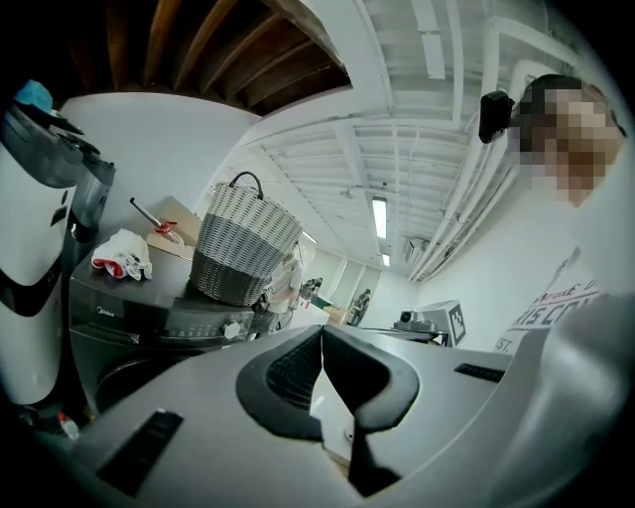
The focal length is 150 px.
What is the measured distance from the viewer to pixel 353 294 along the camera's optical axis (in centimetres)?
515.3

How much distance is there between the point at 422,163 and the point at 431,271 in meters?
3.12

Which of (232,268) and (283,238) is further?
(283,238)

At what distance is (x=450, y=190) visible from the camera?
137.0 centimetres

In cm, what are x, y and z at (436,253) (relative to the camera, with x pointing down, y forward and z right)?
(2.9, 235.3, 215.9)

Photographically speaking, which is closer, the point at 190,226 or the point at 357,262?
the point at 190,226

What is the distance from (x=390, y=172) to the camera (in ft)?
5.47

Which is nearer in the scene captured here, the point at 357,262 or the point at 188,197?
the point at 188,197

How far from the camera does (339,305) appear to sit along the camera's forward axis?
5.19 metres

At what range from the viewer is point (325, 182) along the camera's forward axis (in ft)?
8.20

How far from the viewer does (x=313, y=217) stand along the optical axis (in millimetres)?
4066

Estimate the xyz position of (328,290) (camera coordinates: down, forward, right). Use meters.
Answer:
(1.432, 5.483, 0.376)

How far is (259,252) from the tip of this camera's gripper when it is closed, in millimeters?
485

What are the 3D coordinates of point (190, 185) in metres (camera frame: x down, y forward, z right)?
(-0.703, 1.206, -1.350)

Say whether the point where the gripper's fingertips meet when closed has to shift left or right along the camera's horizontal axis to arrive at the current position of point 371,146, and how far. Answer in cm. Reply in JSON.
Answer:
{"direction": "right", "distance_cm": 59.3}

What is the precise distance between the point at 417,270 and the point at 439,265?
0.67 meters

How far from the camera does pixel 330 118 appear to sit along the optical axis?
110.1 cm

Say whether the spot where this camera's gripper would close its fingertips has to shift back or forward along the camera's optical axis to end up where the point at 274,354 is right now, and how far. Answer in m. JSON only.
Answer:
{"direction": "back", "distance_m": 0.042}

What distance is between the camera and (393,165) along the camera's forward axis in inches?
61.07

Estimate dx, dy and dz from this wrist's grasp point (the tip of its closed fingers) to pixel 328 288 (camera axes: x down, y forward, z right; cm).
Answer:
(130.6, 538.9, 36.8)

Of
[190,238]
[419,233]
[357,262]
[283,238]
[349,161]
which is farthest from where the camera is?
[357,262]

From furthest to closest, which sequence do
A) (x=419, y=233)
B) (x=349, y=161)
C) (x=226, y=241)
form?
(x=419, y=233) → (x=349, y=161) → (x=226, y=241)

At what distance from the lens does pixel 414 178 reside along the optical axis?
5.113 ft

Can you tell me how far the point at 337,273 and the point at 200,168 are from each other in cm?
497.7

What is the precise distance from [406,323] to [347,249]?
16.785 feet

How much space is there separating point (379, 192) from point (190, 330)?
2.20 m

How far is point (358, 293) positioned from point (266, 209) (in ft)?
17.09
